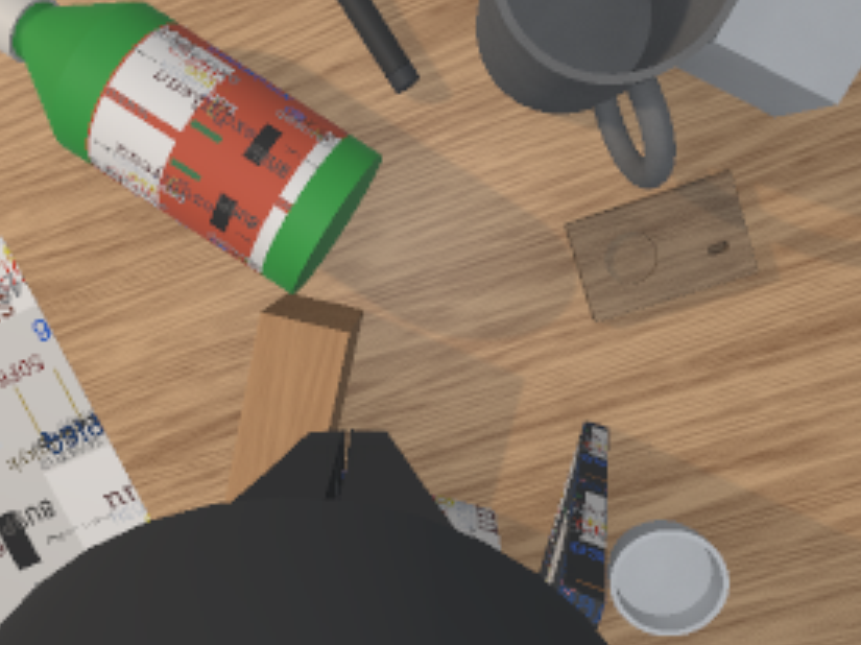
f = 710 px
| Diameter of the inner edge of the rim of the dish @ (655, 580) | 48 millimetres |
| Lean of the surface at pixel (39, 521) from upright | 90 deg |
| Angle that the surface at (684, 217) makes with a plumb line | 90 deg |
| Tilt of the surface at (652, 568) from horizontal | 0 deg |
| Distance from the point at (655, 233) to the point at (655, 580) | 167 millimetres |
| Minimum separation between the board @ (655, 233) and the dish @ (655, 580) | 101 millimetres |
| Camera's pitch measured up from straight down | 11 deg |
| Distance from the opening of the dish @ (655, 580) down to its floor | 11 millimetres |
